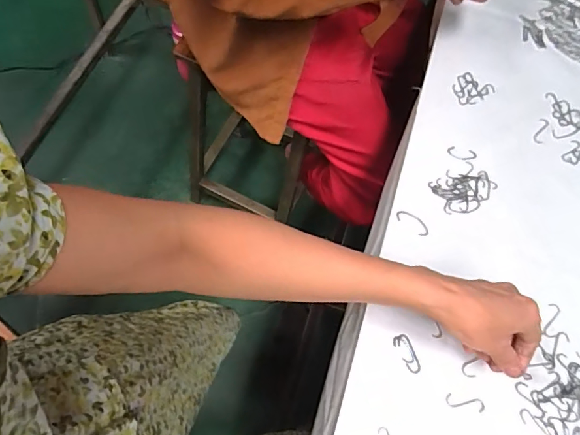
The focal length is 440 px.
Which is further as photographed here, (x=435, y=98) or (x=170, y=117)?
(x=170, y=117)

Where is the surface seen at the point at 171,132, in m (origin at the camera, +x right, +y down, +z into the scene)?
(-0.435, -0.312, 1.596)

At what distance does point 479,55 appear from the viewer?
2.162 ft

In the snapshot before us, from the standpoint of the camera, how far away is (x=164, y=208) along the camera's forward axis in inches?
12.41

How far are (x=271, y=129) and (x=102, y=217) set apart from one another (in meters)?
0.523

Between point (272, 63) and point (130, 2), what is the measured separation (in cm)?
83.6

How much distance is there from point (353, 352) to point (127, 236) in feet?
0.945

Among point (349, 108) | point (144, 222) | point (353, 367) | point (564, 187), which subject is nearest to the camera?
point (144, 222)

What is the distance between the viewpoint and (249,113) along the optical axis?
2.607 feet

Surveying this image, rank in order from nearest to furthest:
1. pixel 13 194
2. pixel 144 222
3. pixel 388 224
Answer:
pixel 13 194, pixel 144 222, pixel 388 224

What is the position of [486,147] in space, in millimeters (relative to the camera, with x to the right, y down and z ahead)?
(249, -89, 591)

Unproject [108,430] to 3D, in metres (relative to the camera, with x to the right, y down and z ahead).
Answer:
(-0.168, 0.196, 0.397)

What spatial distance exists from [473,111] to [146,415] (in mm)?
555

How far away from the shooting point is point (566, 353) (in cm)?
49.2

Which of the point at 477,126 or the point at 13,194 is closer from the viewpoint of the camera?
the point at 13,194

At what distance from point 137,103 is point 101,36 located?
1.365 ft

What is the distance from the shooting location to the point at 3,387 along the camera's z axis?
264 mm

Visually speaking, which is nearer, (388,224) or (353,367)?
(353,367)

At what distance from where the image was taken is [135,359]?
19.79 inches

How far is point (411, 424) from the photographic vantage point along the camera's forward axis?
441 millimetres

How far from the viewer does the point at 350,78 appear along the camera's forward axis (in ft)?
2.356

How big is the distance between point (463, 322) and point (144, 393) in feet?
1.109

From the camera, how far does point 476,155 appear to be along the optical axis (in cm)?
58.4
